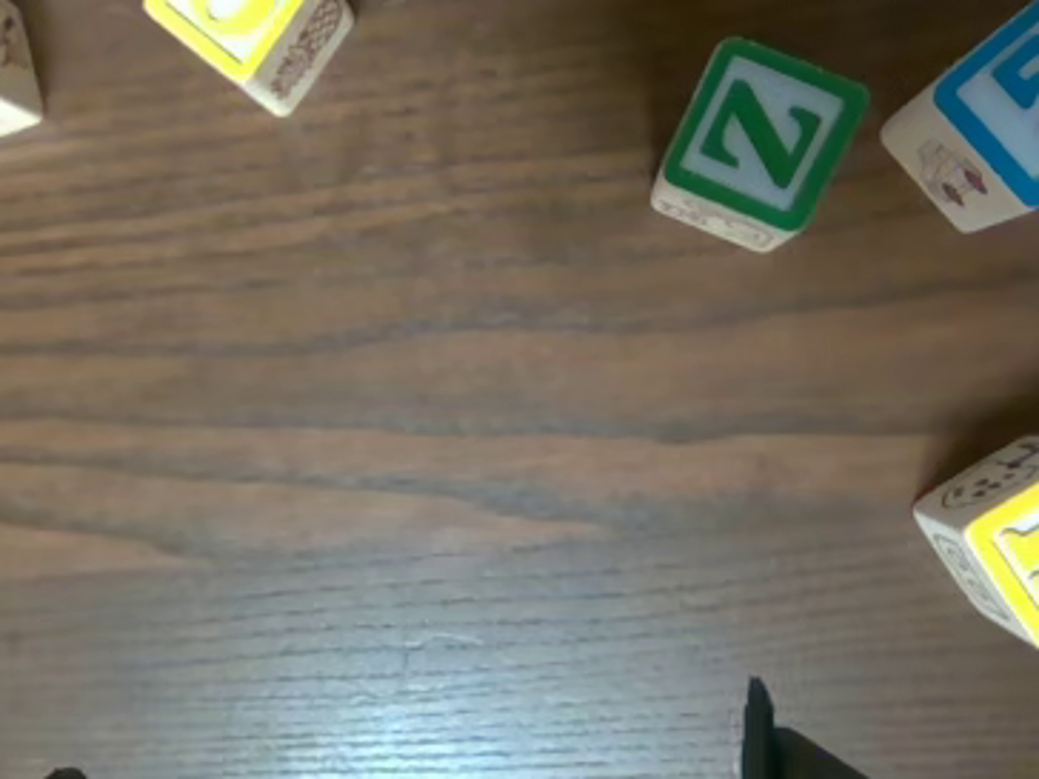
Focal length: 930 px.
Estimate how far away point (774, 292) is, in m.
0.209
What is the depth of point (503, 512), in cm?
22.7
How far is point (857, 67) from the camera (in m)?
0.200
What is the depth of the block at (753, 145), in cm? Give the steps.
Real size ≈ 3.0 cm
Edges: (685, 116), (829, 178)
Apparent size = sqrt((829 - 685)^2 + (178 - 116)^2) = 157 px
Distance = focal length * real size / apparent size = 930 * 3.0 / 157 = 17.8 cm
